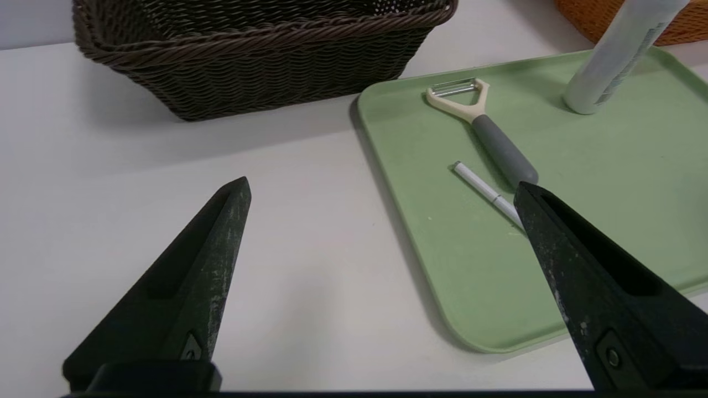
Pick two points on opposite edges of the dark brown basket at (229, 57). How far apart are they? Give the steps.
Physical span ~ 25.4 cm
Opposite edges: (93, 60), (408, 60)
Span in pixels = 408 - 93 = 315 px
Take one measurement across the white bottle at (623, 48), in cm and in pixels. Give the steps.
Physical span ~ 3.7 cm
Opposite edges: (605, 33), (638, 60)
Span in pixels = sqrt((638 - 605)**2 + (60 - 33)**2) = 43 px
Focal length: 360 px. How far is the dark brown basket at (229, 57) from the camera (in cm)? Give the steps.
Distance from the camera = focal length * physical span / span in pixels = 360 * 25.4 / 315 = 29.0 cm
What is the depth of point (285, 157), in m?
0.32
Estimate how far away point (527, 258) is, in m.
0.27
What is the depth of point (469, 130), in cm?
34.6
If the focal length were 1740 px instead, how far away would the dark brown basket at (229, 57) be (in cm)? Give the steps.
Distance from the camera = focal length * physical span / span in pixels = 1740 * 25.4 / 315 = 140.3 cm
